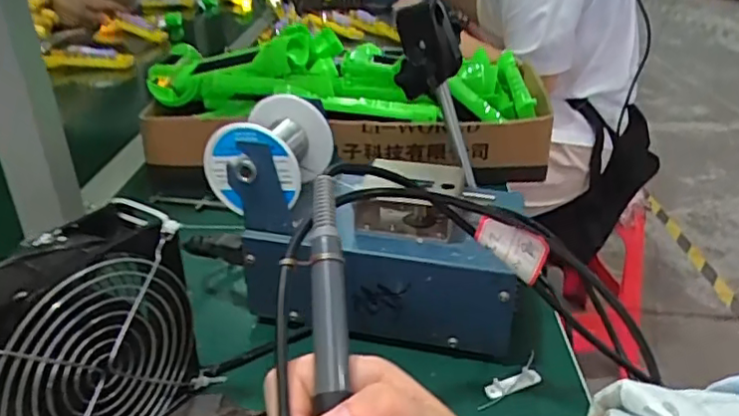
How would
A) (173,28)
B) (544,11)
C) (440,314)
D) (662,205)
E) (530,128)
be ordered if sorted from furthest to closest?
(662,205) > (173,28) > (544,11) > (530,128) > (440,314)

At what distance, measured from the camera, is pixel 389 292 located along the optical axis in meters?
0.396

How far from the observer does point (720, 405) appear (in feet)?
1.007

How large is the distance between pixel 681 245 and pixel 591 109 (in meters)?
1.162

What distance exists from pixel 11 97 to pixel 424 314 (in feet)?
1.183

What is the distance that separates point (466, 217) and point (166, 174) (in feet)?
1.312

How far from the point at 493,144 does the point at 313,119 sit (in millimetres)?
249

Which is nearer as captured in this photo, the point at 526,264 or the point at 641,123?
the point at 526,264

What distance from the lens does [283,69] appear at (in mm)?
664

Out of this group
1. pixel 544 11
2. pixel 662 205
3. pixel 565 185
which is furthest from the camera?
pixel 662 205

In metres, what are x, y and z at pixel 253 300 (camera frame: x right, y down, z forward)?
(-0.081, 0.064, 0.436)

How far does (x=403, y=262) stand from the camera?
38.5 cm

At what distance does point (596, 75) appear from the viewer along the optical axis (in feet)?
3.730

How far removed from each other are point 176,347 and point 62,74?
112.0cm

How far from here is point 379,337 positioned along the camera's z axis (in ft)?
1.364

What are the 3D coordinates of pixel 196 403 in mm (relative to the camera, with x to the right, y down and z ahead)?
(-77, 87, 279)

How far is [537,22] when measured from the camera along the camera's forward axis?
107.8cm

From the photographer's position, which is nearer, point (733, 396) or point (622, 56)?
point (733, 396)

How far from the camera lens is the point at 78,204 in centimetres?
56.4

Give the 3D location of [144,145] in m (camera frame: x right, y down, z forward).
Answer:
(-0.227, -0.063, 0.635)

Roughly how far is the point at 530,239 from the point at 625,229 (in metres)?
1.075

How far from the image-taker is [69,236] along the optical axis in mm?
313

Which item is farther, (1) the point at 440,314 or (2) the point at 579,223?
(2) the point at 579,223
